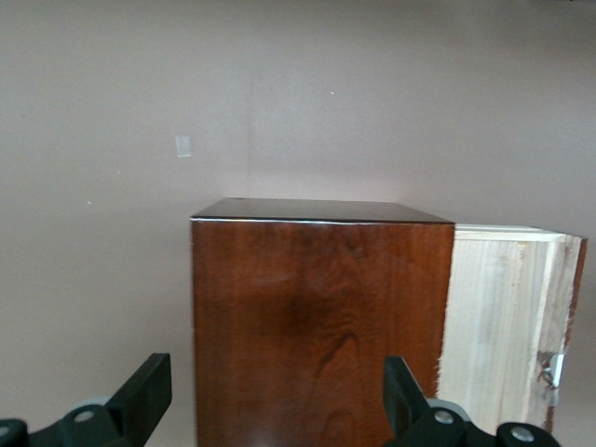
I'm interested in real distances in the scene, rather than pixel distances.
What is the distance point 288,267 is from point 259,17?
14.60 inches

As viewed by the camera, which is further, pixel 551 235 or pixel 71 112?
pixel 71 112

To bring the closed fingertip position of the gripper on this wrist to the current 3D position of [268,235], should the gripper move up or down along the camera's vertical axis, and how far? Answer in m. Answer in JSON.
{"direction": "up", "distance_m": 0.055}

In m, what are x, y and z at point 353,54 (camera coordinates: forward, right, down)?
(0.518, 0.076, -0.250)

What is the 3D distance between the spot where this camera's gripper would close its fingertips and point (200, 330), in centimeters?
21.3

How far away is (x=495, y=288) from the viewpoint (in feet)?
1.517

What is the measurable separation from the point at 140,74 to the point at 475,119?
0.496 metres

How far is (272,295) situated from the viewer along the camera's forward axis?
1.156 feet

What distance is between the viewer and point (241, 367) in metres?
0.363

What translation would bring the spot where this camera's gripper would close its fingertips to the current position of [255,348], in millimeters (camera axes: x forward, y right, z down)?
(196, -35, 59)

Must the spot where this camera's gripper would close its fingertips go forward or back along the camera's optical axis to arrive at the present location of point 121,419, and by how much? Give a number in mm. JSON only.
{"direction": "back", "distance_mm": 50}

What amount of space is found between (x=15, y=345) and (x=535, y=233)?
2.480ft

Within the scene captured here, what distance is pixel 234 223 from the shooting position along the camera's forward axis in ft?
1.110

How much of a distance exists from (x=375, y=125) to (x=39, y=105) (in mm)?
483

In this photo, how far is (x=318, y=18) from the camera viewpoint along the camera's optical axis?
507mm

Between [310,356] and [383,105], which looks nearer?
[310,356]

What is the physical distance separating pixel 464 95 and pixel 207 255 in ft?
1.465

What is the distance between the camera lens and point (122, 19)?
0.493m

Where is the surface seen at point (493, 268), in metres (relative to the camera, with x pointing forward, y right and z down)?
(0.458, 0.245, 0.052)

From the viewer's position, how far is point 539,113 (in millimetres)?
547

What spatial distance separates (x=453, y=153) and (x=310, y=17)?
29.0cm

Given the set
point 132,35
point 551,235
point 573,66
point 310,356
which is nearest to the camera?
point 310,356

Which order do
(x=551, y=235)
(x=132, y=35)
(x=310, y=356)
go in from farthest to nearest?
(x=132, y=35) > (x=551, y=235) > (x=310, y=356)

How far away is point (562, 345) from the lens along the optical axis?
1.362 feet

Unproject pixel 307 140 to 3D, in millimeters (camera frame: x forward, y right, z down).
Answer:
(534, 10, -129)

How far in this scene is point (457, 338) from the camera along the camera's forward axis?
1.547 ft

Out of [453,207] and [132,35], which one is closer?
[132,35]
